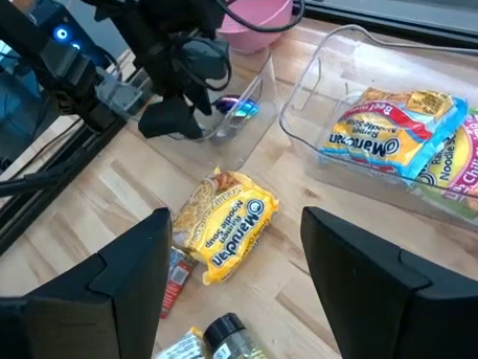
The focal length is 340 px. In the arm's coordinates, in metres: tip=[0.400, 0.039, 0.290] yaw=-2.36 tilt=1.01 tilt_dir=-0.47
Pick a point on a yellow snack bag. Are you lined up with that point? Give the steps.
Yellow snack bag: pixel (224, 218)
Spot straight below the gripper: (354, 338)
Gap right in the image ~ -0.114 m
Gap up in the image ~ 0.130 m
Image right, in the arm's axes = (cos(yaw), sin(yaw)) = (cos(-2.36), sin(-2.36)) = (-0.710, -0.704)
Image up, in the arm's axes = (-sin(yaw), cos(yaw)) = (0.704, -0.710)
Move = gap right * image right + gap up * image up = -0.114 * (-0.710, -0.704) + 0.130 * (0.704, -0.710) = (0.172, -0.012) m
Goal = tip + move = (0.400, 0.039) + (0.172, -0.012) = (0.572, 0.027) m
Length of the move = sqrt(0.172**2 + (-0.012)**2) = 0.172 m
Lined up (within 0.02 m)? 0.172 >= 0.02, so no
